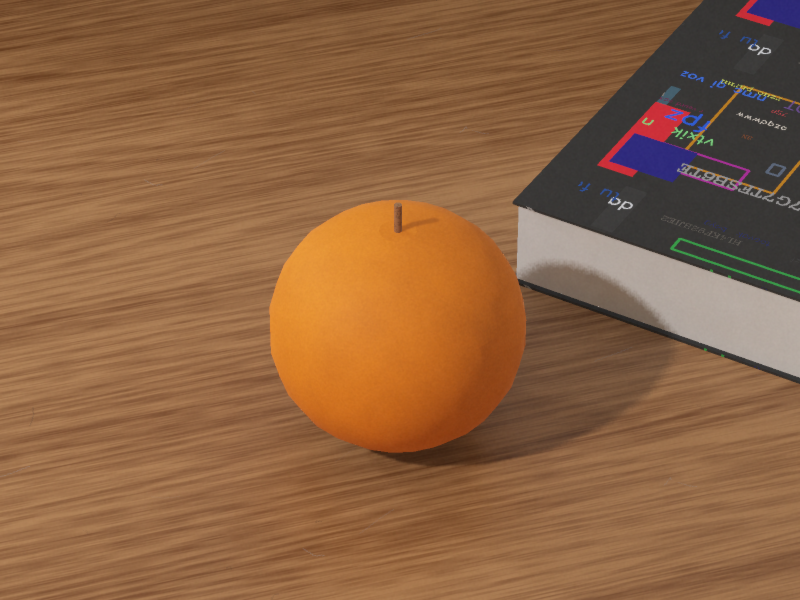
Guess how far the point at 331,316 is from the lens. I need it in meters.
0.980
Guess how far the point at 264,153 is from the lens. I need it in meters.
1.159
Guess how far the point at 130,400 is from the lens. I need it in meters.
1.046
Guess how far the point at 725,481 is from the lens. I need it in meters.
1.014
Guess how far the point at 454,82 is from the lens. I need it in meters.
1.197
Guess how far the point at 619,264 is from the lens. I need it in meters.
1.070
Check: the point at 716,51 nearer than 2.3 meters to camera? Yes or no?
yes
Please compute the straight-line distance between the point at 716,51 and the point at 619,264. I need it in meters.
0.121
